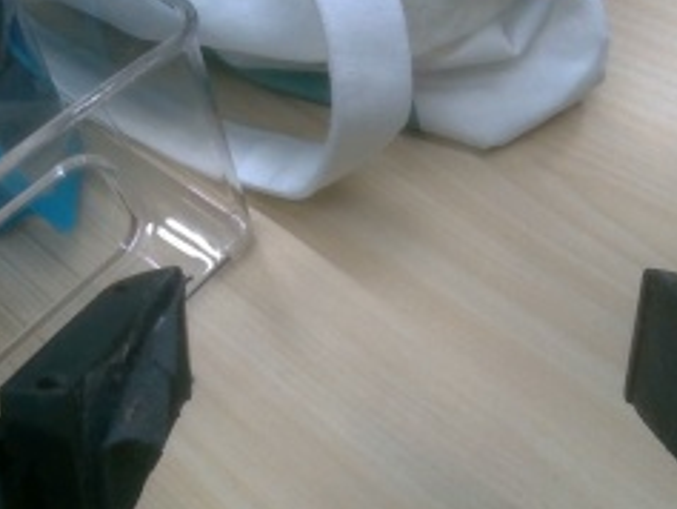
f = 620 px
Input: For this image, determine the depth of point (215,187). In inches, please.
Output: 8.0in
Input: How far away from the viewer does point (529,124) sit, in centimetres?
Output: 20.4cm
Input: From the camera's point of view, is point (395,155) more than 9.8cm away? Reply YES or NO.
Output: YES
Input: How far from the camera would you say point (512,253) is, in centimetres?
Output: 18.7cm
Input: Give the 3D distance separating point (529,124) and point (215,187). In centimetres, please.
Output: 10.5cm
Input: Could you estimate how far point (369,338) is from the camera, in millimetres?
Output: 175mm
